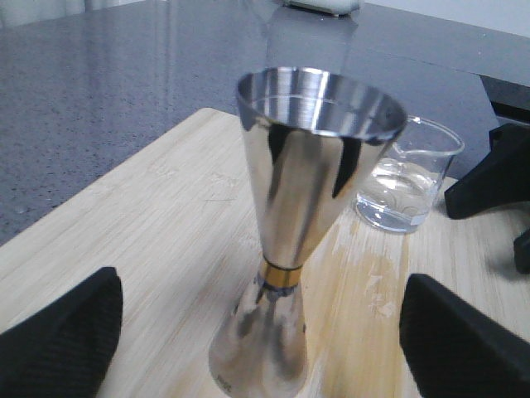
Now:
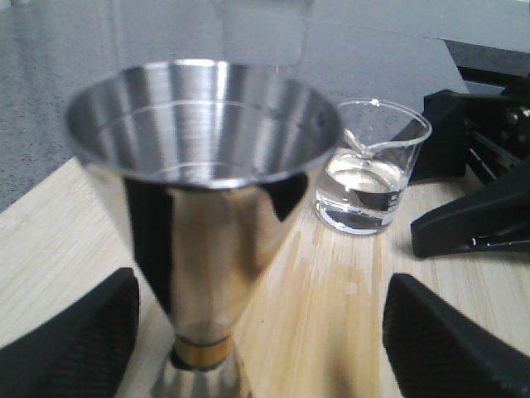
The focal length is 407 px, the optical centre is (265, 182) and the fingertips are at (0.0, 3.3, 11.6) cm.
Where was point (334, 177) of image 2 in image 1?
[376, 179]
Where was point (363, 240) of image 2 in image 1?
[393, 237]
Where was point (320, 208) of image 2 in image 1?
[358, 207]
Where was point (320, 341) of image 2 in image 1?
[354, 309]
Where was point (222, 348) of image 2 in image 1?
[295, 276]
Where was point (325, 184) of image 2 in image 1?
[366, 187]
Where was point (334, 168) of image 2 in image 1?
[376, 172]
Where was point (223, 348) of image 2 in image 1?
[295, 277]
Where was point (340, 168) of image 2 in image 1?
[381, 173]
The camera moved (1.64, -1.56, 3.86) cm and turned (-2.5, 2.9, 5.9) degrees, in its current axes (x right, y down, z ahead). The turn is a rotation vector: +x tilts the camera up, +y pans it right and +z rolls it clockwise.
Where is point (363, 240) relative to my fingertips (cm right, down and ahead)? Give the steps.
In image 1: (393, 237)
Lens distortion: small
Corrected for the turn = (393, 237) rotated by (2.5, -2.9, -5.9) degrees = (374, 206)
Parallax in y = 206 - 240 = -34 px
Pixels from centre = 206 - 182 = 24 px
Depth = (focal length × move down - pixels from centre × move ahead) / parallax = (407 × (-1.56) - 24 × 3.86) / (-34) = (-634.92 - 92.64) / (-34) = -727.56 / (-34) = 21.4 cm
Right of the camera = (x - centre x) × depth / focal length = (363 - 265) × 21.4 / 407 = 5.2 cm
Down from the camera = (y - centre y) × depth / focal length = (240 - 182) × 21.4 / 407 = 3.0 cm
Offset = (right, down, depth) - fingertips = (5.2, 3.0, 21.4) - (0.0, 3.3, 11.6) = (5.2, -0.3, 9.8) cm
Between the fingers? no
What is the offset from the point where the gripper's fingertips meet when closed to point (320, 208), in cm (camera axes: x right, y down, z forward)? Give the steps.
In image 1: (358, 207)
Lens distortion: small
Corrected for the turn = (358, 207) rotated by (2.5, -2.9, -5.9) degrees = (338, 181)
Parallax in y = 181 - 208 = -27 px
Pixels from centre = 181 - 182 = -1 px
Depth = (focal length × move down - pixels from centre × move ahead) / parallax = (407 × (-1.56) - (-1) × 3.86) / (-27) = (-634.92 - (-3.86)) / (-27) = -631.06 / (-27) = 23.4 cm
Right of the camera = (x - centre x) × depth / focal length = (320 - 265) × 23.4 / 407 = 3.2 cm
Down from the camera = (y - centre y) × depth / focal length = (208 - 182) × 23.4 / 407 = 1.5 cm
Offset = (right, down, depth) - fingertips = (3.2, 1.5, 23.4) - (0.0, 3.3, 11.6) = (3.2, -1.8, 11.8) cm
Between the fingers? no
